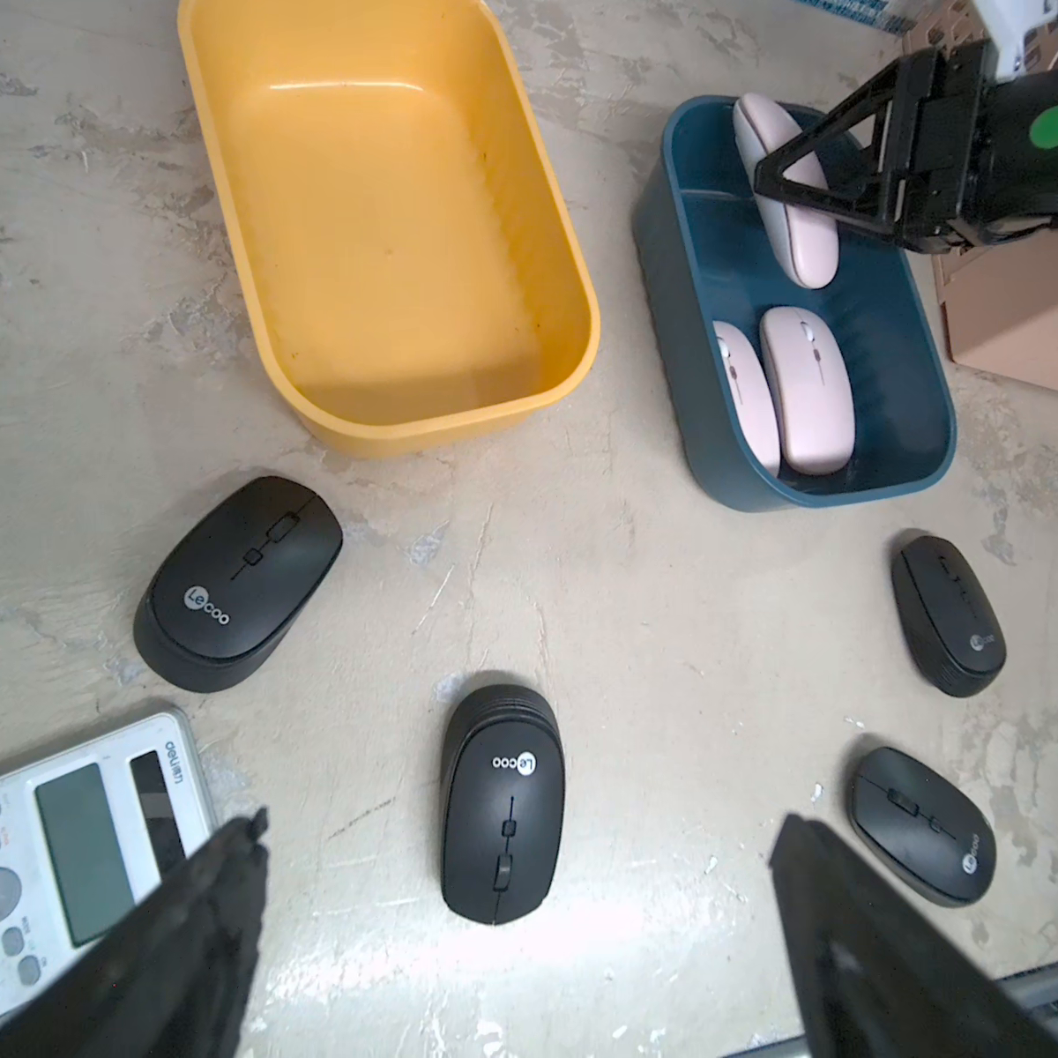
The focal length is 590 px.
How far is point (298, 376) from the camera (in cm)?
31.0
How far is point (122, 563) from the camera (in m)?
0.27
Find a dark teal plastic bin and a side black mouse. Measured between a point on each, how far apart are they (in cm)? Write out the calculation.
Dark teal plastic bin: pixel (698, 292), depth ≈ 32.6 cm
Side black mouse: pixel (916, 821), depth ≈ 33.8 cm
Difference in the image plane ≈ 30.7 cm
Depth difference = 33.8 - 32.6 = 1.2 cm
Total distance = sqrt(difference in the image plane^2 + depth difference^2) = sqrt(30.7^2 + 1.2^2) = 30.7 cm
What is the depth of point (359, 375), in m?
0.32
